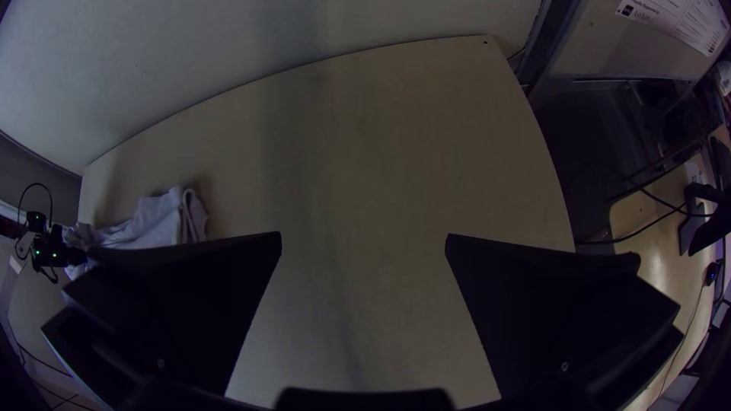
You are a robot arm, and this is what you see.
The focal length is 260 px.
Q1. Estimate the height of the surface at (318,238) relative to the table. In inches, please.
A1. 0.0

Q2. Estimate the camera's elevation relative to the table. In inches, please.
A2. 12.3

